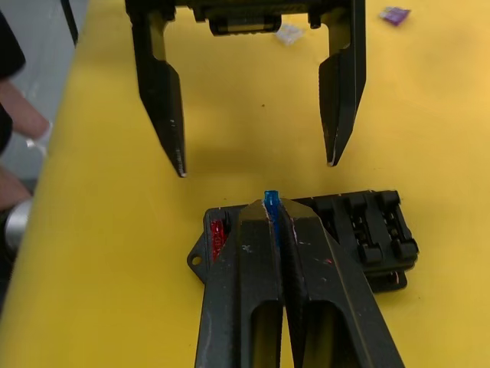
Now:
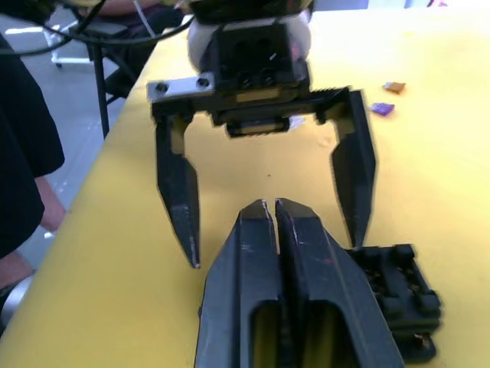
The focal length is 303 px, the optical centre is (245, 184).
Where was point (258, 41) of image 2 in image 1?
out of view
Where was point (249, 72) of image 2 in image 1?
out of view
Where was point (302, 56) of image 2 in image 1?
out of view
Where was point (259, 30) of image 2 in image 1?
out of view
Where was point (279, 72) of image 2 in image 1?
out of view
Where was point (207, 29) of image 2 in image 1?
out of view
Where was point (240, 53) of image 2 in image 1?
out of view
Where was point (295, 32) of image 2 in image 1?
out of view
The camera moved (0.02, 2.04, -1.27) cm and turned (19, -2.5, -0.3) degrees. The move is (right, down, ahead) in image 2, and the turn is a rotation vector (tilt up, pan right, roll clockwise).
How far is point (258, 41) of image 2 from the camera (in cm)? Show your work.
In image 1: out of view, so can't triangulate
Estimated depth ≈ 12.8 cm
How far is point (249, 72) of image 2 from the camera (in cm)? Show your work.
In image 1: out of view, so can't triangulate
Estimated depth ≈ 13.0 cm
